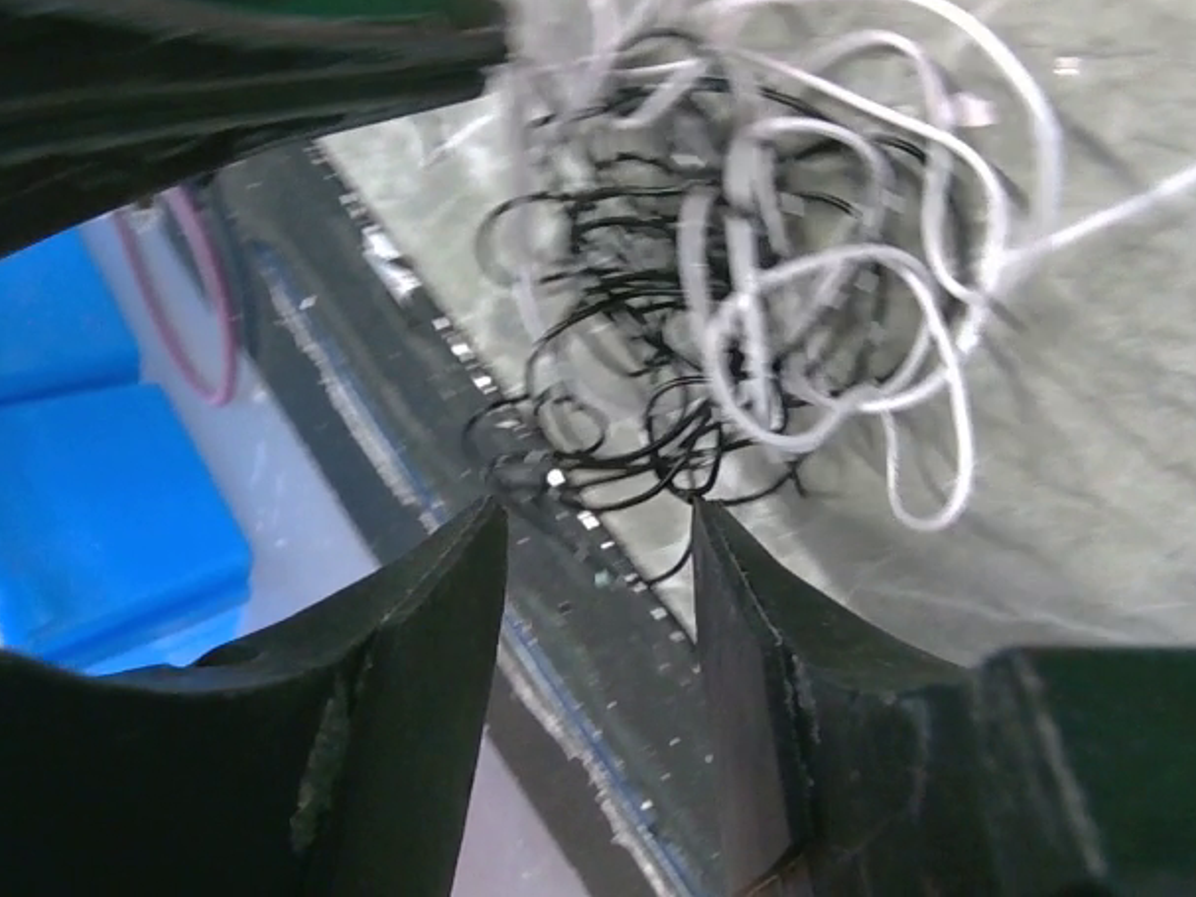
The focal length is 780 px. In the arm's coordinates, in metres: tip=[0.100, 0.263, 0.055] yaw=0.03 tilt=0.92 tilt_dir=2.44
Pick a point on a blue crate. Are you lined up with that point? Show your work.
Blue crate: pixel (56, 336)
Going straight down, the gripper lands at: (736, 459)
Offset right in the picture ≈ -0.429 m
Offset up in the picture ≈ -0.023 m (as if seen from straight overhead; perspective puts the point's pixel above the landing spot)
Picture right, in the arm's axes = (cos(yaw), sin(yaw)) = (cos(0.03), sin(0.03)) = (1.000, 0.030)
Picture up, in the arm's axes = (-sin(yaw), cos(yaw)) = (-0.030, 1.000)
Move = offset right * picture right + offset up * picture up = -0.429 * (1.000, 0.030) + (-0.023) * (-0.030, 1.000) = (-0.428, -0.036) m
Target = tip + move = (0.100, 0.263) + (-0.428, -0.036) = (-0.328, 0.227) m
Length of the move = sqrt((-0.428)^2 + (-0.036)^2) = 0.430 m
Lined up (within 0.02 m)? 0.430 >= 0.02, so no
